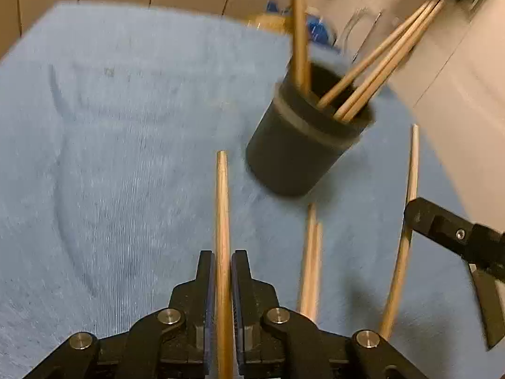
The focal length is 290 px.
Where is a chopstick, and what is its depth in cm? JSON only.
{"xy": [403, 249], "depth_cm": 15.4}
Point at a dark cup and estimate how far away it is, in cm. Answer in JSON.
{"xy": [296, 142], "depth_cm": 20.9}
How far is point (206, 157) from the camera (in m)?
0.259
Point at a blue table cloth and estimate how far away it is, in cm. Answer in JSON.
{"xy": [63, 211], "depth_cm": 18.9}
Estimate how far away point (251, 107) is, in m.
0.322
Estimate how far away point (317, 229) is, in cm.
24.1
